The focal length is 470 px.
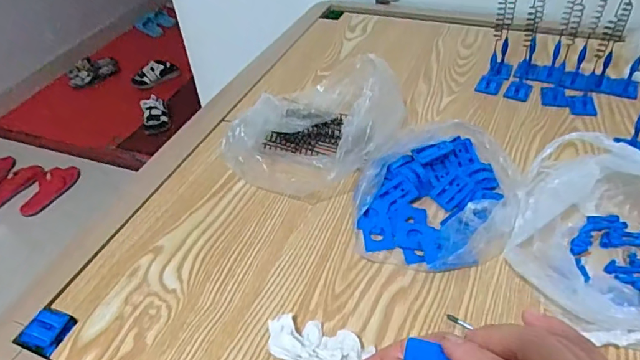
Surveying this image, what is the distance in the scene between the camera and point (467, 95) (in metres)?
0.73

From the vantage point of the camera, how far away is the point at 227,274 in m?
0.51

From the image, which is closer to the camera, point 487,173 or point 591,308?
point 591,308

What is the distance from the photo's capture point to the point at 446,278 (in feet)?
1.59

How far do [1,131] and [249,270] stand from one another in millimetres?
2454

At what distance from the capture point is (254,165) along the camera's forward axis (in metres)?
0.59

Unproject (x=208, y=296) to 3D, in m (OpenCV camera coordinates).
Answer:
(-0.115, 0.120, 0.488)

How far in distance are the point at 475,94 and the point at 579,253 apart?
31.2 cm

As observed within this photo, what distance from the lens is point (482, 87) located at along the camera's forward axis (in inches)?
28.69

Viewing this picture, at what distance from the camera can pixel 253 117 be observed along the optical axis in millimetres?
598

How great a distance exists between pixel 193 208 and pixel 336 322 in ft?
0.78

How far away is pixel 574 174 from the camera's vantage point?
505 millimetres

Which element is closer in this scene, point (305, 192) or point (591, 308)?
point (591, 308)

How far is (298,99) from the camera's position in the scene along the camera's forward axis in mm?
711

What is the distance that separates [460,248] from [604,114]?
0.35 metres

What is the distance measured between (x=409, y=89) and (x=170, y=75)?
6.599ft

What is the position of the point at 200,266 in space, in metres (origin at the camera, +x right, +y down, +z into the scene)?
(-0.131, 0.094, 0.516)

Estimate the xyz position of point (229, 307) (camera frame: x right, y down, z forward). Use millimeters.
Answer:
(-91, 129, 476)

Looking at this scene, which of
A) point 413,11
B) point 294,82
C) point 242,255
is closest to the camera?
point 242,255

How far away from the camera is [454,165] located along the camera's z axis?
58.4 centimetres

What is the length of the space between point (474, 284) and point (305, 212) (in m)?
0.21

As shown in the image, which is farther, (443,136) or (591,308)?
(443,136)

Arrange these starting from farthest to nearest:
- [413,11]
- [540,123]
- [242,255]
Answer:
[413,11] → [540,123] → [242,255]
